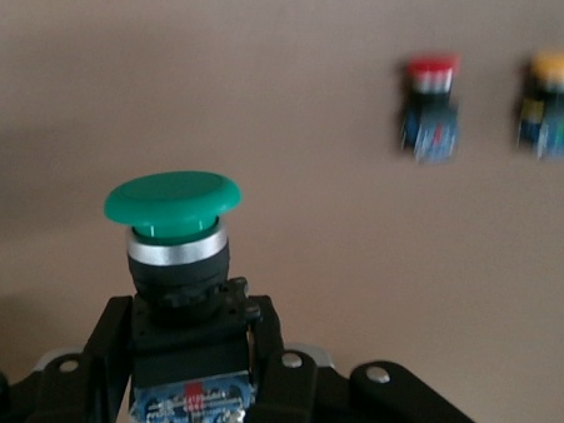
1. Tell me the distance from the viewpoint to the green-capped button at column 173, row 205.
Approximately 13.7 centimetres.
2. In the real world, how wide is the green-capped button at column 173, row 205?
About 3.7 centimetres, judging by the image.
